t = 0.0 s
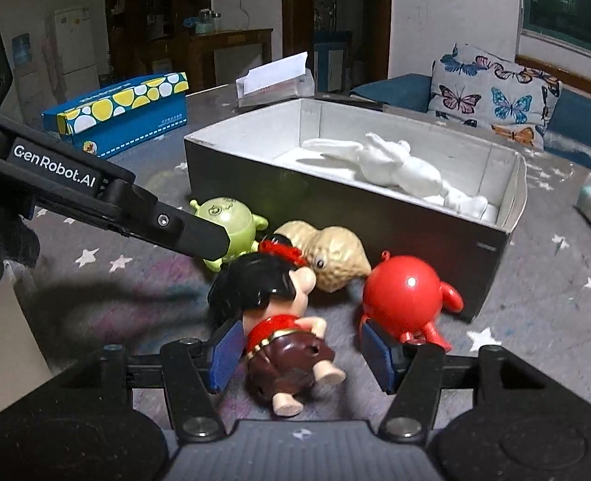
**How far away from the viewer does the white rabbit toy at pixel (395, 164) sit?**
323 millimeters or so.

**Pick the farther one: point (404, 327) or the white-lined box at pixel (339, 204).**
The white-lined box at pixel (339, 204) is further.

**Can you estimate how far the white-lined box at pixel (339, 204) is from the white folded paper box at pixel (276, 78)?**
Straight line: 416 millimeters.

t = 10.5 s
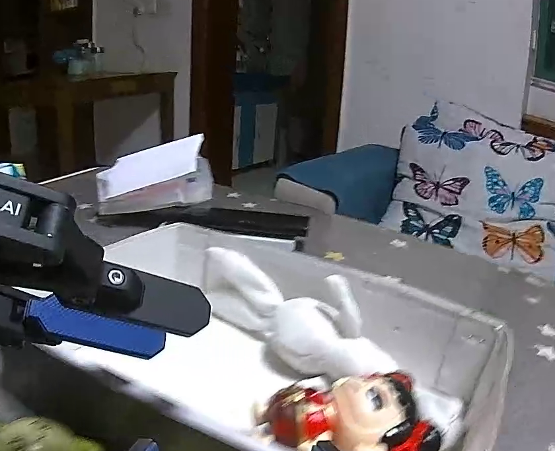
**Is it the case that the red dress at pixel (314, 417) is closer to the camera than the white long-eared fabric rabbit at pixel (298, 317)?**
Yes.

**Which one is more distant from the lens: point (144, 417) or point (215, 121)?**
That's point (215, 121).

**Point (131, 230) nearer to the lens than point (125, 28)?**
Yes.

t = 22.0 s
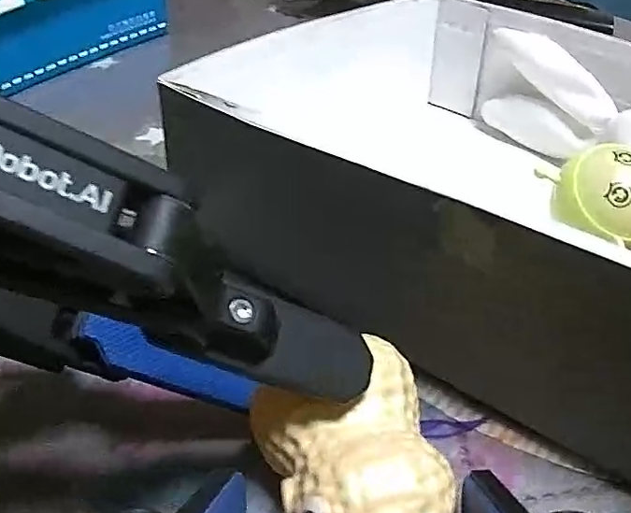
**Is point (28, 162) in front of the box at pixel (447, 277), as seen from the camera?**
Yes.

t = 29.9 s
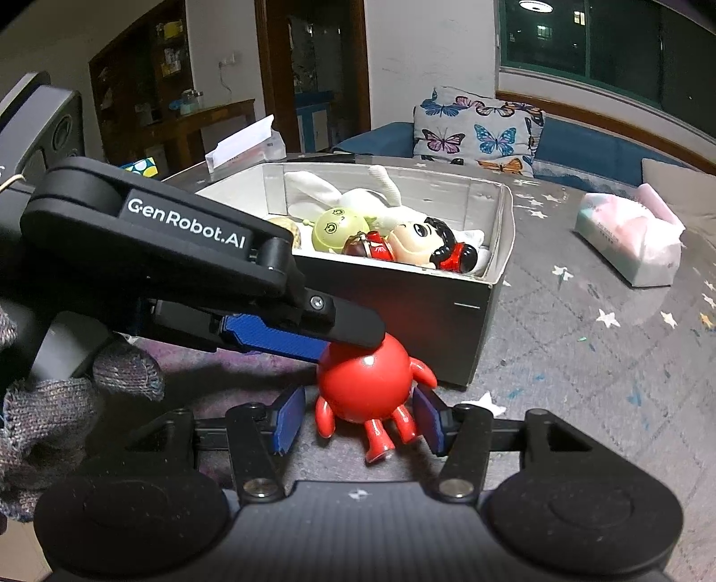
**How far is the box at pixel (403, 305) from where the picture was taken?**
About 164 millimeters from the camera.

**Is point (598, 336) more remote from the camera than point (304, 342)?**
Yes.

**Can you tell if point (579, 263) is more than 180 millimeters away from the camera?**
Yes.

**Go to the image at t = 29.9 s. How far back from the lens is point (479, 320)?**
It's roughly 152 millimeters from the lens.

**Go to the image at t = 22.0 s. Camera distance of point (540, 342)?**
Maybe 178 millimeters.

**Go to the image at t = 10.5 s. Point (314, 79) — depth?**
About 3820 millimeters.

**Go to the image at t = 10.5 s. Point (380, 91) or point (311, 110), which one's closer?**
The closer one is point (380, 91).

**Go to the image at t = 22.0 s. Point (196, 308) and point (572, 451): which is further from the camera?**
Point (572, 451), it's more distant.

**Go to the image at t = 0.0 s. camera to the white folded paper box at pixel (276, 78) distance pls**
The white folded paper box at pixel (276, 78) sits about 552 millimeters away.

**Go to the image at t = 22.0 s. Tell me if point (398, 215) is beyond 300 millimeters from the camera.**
No.

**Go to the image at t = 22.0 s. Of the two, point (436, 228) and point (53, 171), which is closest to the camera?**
Should be point (53, 171).

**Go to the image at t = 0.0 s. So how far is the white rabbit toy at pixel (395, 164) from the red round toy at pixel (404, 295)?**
It comes to 178 millimeters.

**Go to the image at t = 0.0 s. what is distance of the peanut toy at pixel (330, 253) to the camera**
Somewhere near 217 millimeters.

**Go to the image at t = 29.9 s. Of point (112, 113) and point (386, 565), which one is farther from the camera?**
Farther: point (112, 113)

